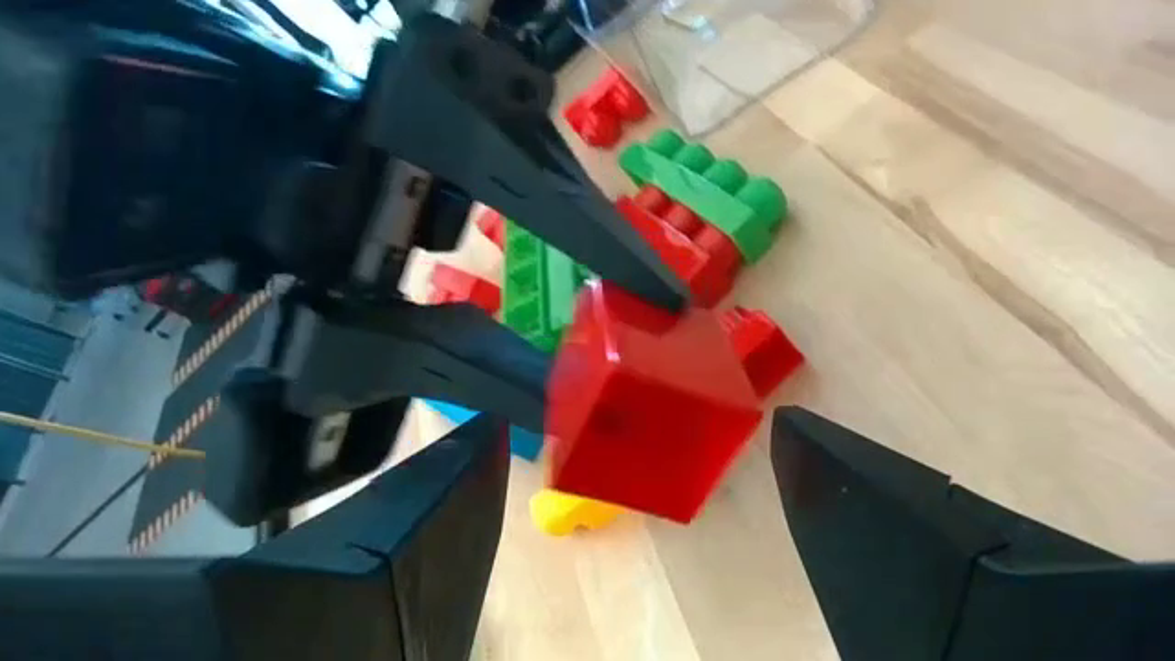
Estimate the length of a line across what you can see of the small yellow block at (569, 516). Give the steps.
True span ~ 4.1 cm
Opposite edges: (530, 506), (605, 525)
Apparent span = sqrt((605 - 530)**2 + (525 - 506)**2) = 77 px
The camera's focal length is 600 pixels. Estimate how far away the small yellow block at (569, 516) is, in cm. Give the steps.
Distance = focal length * true span / apparent span = 600 * 4.1 / 77 = 31.9 cm
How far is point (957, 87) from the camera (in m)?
0.308
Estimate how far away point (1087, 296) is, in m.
0.231
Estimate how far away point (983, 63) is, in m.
0.305
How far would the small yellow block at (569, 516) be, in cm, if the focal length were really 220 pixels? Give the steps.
Distance = focal length * true span / apparent span = 220 * 4.1 / 77 = 11.7 cm
